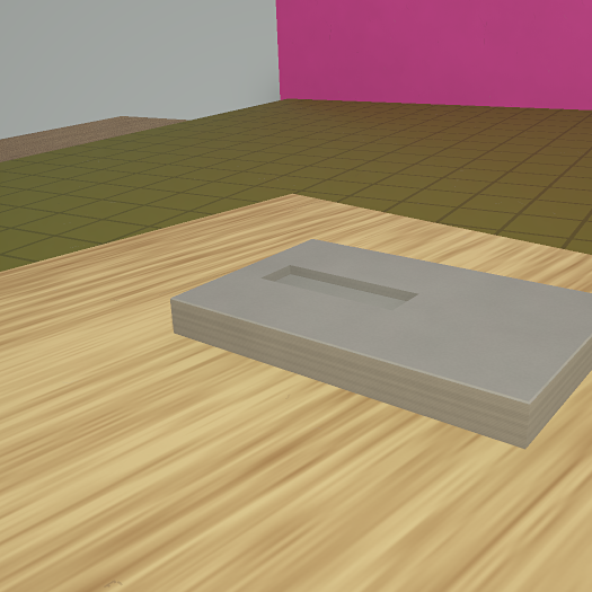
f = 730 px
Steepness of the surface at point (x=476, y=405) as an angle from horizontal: 90 deg
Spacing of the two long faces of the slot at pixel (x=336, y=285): 1.7 cm
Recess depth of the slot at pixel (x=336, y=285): 0.4 cm
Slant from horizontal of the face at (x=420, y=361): 0 deg
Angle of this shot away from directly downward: 69 deg
